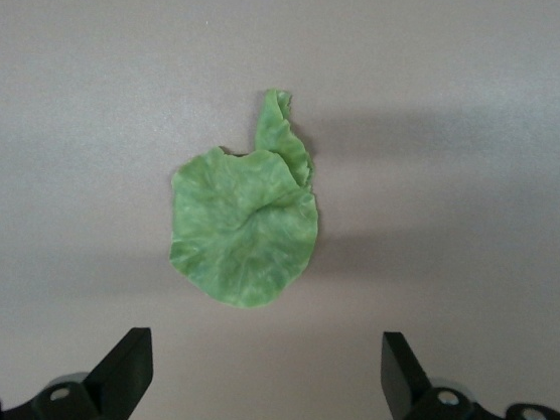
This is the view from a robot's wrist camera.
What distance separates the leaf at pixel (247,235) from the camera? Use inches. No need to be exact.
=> about 11 in
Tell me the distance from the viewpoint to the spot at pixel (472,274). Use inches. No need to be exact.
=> about 11 in
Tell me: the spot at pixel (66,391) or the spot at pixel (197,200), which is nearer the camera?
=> the spot at pixel (66,391)
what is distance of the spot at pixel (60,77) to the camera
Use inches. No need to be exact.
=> about 10 in
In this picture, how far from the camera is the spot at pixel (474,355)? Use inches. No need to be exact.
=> about 12 in
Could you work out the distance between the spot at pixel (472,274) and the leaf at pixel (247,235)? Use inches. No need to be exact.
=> about 7 in
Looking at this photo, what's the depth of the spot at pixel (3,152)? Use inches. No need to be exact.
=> about 11 in
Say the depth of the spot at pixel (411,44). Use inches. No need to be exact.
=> about 10 in
